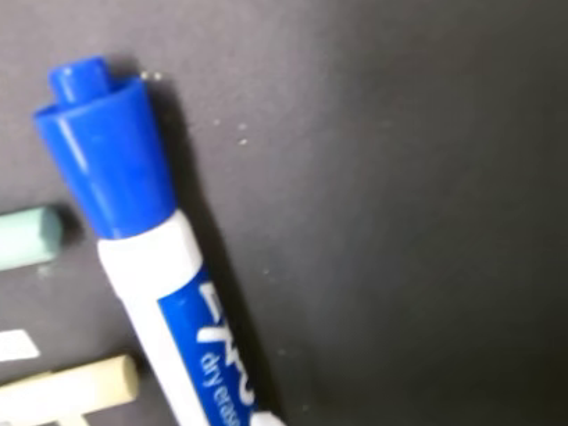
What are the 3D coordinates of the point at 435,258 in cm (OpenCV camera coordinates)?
(3.2, 1.0, 10.8)

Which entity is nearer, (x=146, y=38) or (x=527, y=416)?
(x=146, y=38)

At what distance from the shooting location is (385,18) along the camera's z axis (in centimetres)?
8.5

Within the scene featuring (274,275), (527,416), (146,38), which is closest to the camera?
(146,38)

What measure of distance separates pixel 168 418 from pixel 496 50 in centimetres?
10.5

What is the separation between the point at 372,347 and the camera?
4.54 inches

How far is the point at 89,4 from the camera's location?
0.08 meters

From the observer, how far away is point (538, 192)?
4.11 inches

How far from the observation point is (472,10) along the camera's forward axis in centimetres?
8.7

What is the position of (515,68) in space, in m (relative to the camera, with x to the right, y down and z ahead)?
(0.041, -0.026, 0.093)

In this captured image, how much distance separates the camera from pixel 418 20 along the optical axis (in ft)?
0.28

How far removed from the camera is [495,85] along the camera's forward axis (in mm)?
93

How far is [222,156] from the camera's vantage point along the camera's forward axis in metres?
0.09

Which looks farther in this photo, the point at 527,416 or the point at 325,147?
the point at 527,416

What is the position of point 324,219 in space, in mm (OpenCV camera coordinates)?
(8, 1, 99)

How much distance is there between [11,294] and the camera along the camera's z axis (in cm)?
9.5

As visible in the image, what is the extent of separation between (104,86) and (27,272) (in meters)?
0.05

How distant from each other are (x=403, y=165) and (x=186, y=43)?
0.05 m

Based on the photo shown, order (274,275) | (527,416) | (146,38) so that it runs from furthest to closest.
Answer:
(527,416)
(274,275)
(146,38)

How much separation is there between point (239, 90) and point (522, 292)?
7.8cm

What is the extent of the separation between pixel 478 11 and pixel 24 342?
0.362ft

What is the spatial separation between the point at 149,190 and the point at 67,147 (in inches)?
0.56
